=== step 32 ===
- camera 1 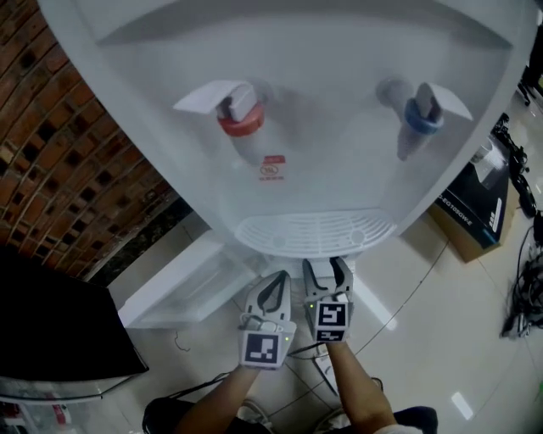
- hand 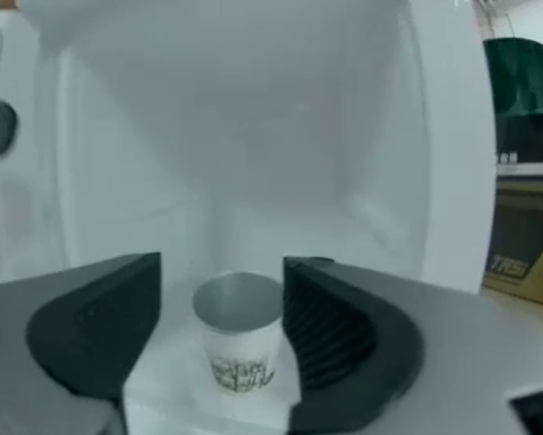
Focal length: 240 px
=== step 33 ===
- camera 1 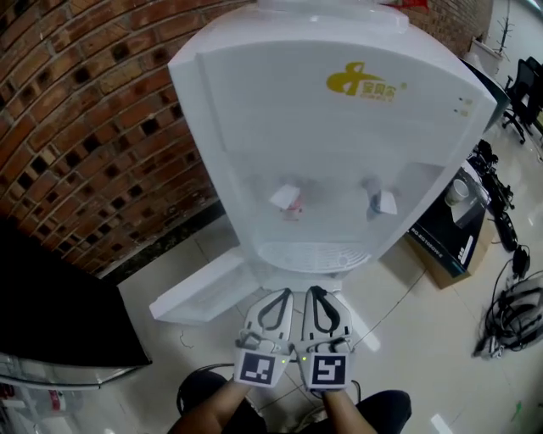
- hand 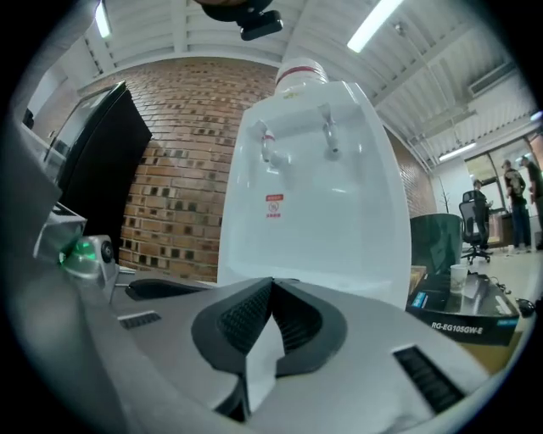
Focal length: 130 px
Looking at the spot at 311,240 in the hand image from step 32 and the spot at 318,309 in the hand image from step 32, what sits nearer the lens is the spot at 318,309 in the hand image from step 32.
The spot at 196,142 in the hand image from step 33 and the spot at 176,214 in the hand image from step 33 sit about 43 centimeters from each other.
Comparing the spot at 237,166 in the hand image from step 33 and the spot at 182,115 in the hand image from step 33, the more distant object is the spot at 182,115 in the hand image from step 33.
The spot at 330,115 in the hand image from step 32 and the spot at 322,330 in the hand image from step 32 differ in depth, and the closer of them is the spot at 322,330 in the hand image from step 32.
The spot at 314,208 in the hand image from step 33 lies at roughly 20 centimeters from the camera.
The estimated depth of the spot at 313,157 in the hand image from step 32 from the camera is 27 centimeters.
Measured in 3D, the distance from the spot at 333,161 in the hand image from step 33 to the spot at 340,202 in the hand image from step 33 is 7 centimeters.
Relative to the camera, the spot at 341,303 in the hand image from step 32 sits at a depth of 8 centimeters.
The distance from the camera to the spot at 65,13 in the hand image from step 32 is 9 centimeters.
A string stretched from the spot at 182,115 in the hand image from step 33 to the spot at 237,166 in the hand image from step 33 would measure 86 centimeters.
